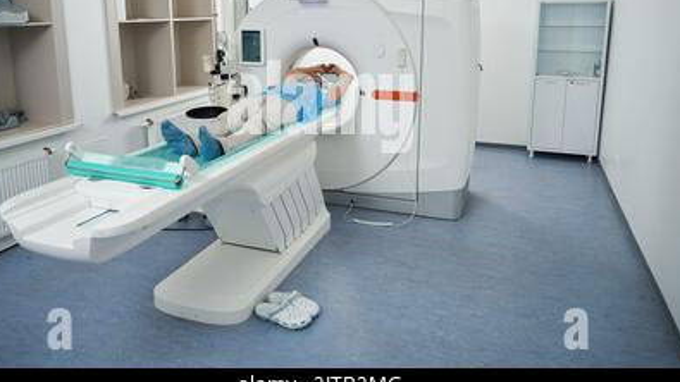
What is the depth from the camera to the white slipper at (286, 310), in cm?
211.1
